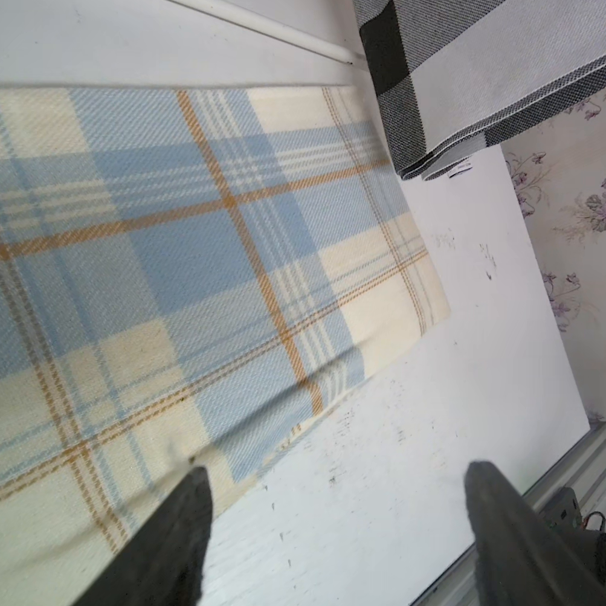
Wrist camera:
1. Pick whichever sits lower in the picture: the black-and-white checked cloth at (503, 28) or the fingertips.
the fingertips
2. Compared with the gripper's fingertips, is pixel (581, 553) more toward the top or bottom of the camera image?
bottom
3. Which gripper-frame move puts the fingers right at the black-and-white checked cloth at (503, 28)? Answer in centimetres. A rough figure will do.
13 to the right; 9 up; 32 forward
